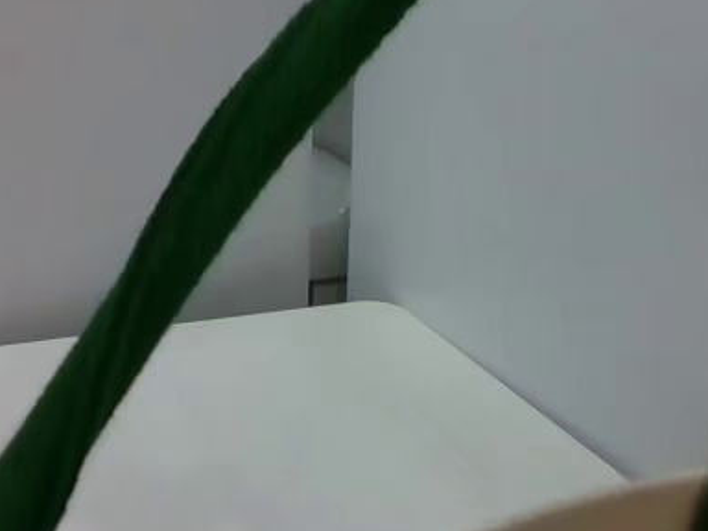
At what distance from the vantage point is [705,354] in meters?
0.526

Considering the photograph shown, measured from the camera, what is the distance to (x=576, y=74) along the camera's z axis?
59.1cm

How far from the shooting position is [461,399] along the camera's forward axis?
2.193ft

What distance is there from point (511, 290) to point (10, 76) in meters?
0.350

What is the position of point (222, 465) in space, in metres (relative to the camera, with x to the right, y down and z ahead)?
(-0.070, 0.106, 0.587)

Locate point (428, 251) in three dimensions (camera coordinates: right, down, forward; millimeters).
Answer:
(50, -9, 751)

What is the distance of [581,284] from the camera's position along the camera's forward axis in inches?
23.88

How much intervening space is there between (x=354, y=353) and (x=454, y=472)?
6.14 inches

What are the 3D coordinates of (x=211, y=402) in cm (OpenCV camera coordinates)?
(-8.4, 8.1, 65.5)

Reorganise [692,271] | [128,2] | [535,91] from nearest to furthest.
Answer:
[692,271]
[535,91]
[128,2]

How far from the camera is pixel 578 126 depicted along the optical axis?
1.950ft

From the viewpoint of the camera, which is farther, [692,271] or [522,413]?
[522,413]

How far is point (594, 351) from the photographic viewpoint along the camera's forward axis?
603 millimetres

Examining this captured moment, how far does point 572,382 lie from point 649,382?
6.5 cm

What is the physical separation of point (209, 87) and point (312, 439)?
291 mm

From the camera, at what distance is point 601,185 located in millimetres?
582

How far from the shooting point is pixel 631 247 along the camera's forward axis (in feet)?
1.858

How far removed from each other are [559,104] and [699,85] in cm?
10.5

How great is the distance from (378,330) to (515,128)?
7.28 inches

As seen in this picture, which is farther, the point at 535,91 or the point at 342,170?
the point at 342,170

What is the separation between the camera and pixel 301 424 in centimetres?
63.1

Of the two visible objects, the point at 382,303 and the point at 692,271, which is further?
the point at 382,303

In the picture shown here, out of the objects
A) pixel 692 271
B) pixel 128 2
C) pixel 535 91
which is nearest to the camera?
pixel 692 271
